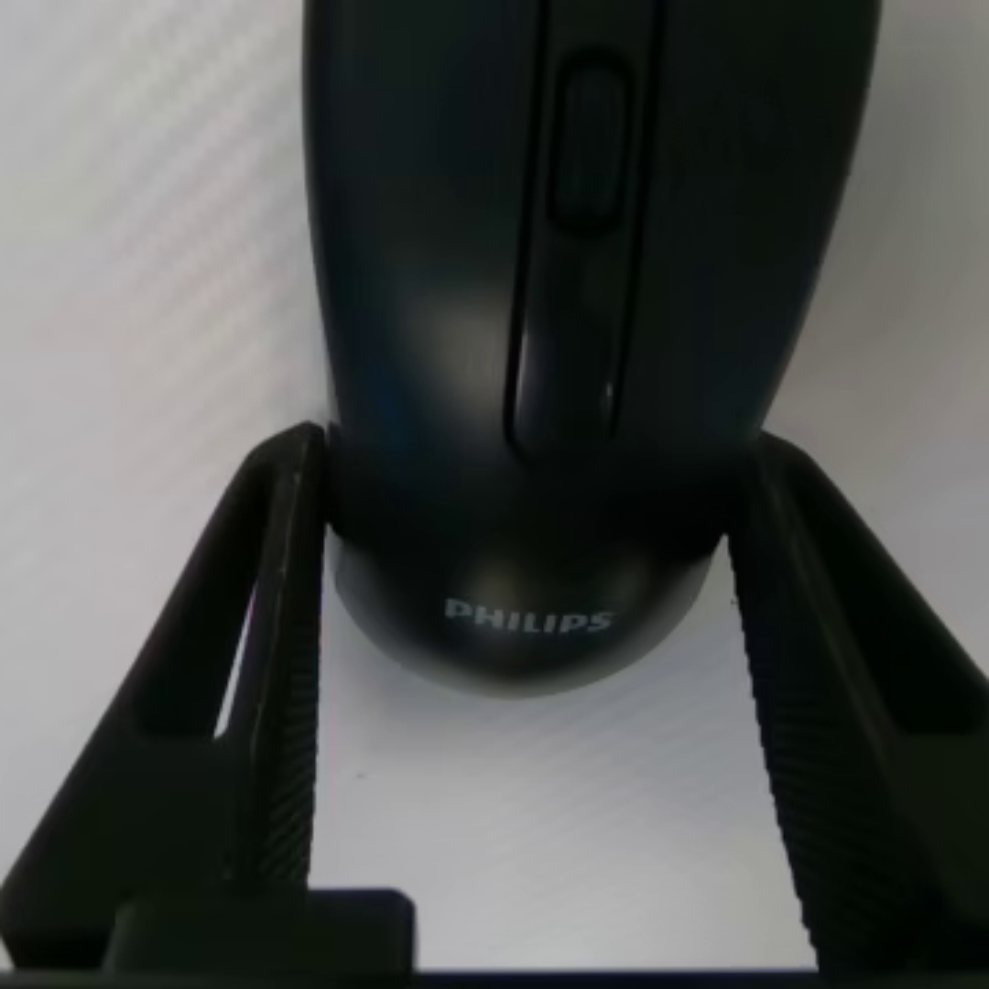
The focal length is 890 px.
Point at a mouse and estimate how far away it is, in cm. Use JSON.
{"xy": [581, 152], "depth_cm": 8.4}
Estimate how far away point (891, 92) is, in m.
0.111
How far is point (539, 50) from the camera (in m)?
0.080
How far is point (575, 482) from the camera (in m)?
0.099
